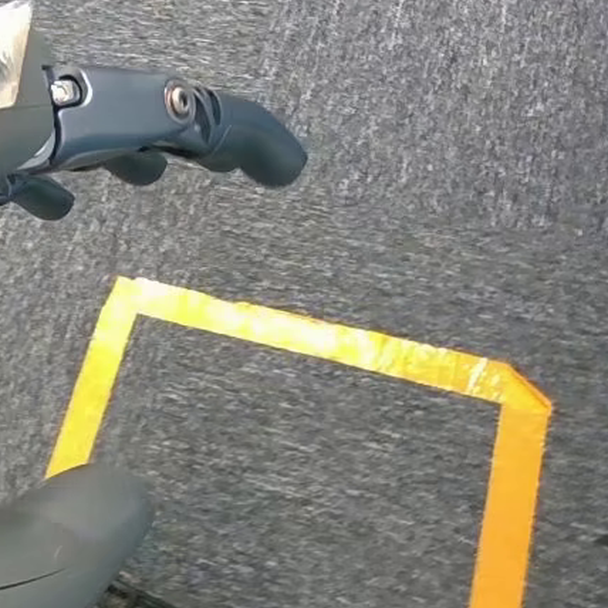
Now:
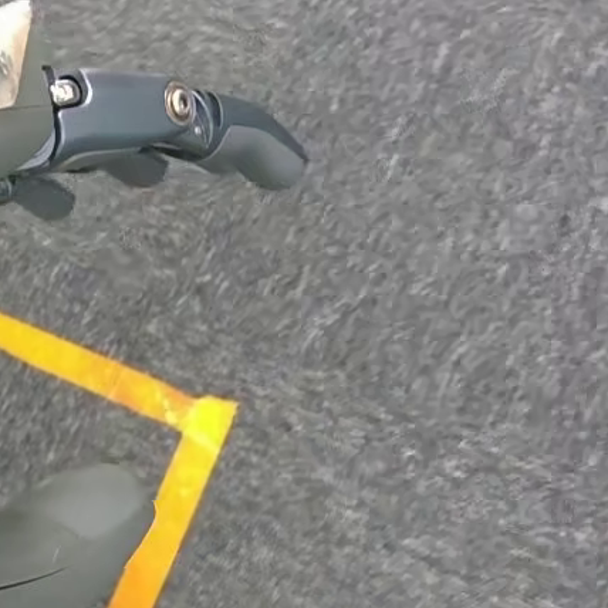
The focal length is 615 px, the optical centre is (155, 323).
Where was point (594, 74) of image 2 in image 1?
out of view
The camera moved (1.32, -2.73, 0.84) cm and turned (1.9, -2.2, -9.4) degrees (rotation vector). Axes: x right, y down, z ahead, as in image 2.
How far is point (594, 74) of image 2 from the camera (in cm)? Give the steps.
Same point in image 1: out of view, so can't triangulate
Estimated depth ~ 39.9 cm
